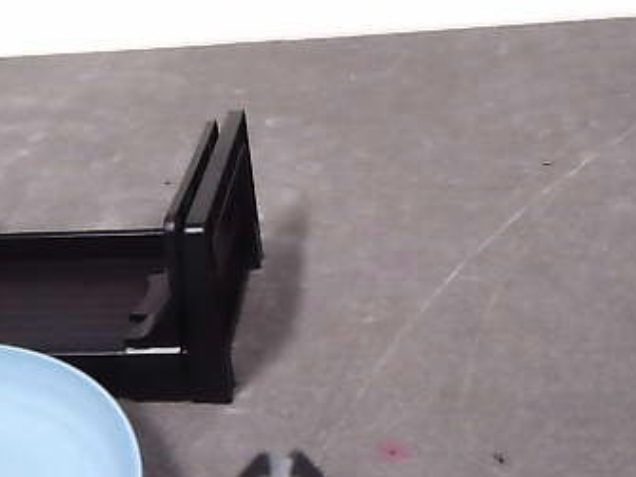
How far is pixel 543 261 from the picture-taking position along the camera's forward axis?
1.352 feet

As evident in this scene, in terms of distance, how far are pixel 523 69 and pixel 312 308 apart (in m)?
0.340

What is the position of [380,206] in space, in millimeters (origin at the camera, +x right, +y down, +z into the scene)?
(34, -18, 475)

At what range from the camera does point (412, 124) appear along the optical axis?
0.576 m

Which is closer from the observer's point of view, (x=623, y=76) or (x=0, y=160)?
(x=0, y=160)

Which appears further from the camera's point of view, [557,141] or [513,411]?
[557,141]

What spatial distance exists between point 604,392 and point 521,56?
0.407 m

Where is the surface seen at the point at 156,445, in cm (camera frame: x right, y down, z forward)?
(-6.1, 7.8, 31.7)

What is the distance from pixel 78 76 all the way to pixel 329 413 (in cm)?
48.0

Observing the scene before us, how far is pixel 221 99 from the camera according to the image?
25.31 inches

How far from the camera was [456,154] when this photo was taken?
1.732 feet

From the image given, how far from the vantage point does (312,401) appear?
1.088 ft

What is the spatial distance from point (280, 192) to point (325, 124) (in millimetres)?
105

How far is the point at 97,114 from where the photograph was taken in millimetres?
632

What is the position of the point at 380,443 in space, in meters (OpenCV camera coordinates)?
(0.023, 0.075, 0.308)

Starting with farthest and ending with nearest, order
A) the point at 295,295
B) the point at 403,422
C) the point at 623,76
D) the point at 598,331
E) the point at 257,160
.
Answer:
1. the point at 623,76
2. the point at 257,160
3. the point at 295,295
4. the point at 598,331
5. the point at 403,422

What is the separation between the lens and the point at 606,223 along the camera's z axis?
1.444 ft

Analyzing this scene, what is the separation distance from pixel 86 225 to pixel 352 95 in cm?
23.7

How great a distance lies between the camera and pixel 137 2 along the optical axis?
2.499 feet

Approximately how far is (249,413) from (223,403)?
1.3 centimetres

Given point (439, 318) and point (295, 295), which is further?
point (295, 295)

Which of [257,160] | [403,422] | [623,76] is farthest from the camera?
[623,76]

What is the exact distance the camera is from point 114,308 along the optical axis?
0.393m
